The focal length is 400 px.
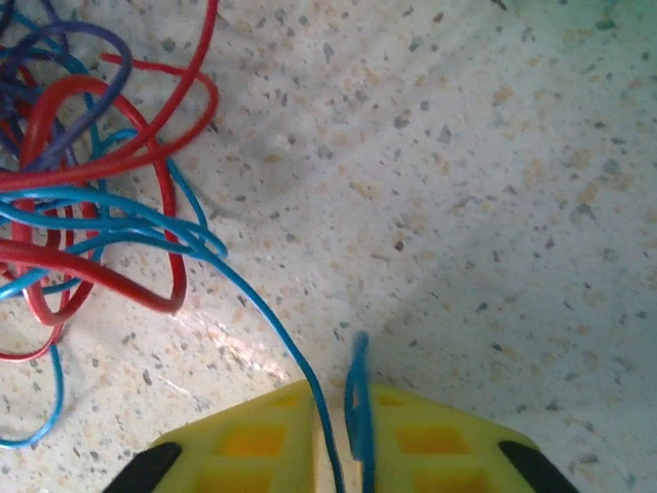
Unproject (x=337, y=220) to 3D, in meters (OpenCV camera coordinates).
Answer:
(0.002, -0.007, 0.092)

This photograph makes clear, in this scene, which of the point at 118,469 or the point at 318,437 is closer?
the point at 318,437

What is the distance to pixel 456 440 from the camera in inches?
2.61

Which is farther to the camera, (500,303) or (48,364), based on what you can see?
(48,364)

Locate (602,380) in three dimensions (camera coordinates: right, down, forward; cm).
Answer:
(5.5, 2.6, 8.0)

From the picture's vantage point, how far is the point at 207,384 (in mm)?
102

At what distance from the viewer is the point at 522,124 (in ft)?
0.27

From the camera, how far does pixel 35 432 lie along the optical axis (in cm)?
11.7

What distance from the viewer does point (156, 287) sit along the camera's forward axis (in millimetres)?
105

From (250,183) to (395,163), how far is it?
3.5cm

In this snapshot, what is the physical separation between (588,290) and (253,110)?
0.08m

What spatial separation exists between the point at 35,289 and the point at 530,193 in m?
0.11

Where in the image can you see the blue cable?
(262, 310)

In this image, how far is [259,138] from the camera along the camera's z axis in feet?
0.32

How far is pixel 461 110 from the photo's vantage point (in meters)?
0.09

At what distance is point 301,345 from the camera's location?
0.10 metres

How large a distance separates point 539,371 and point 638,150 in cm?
4.8
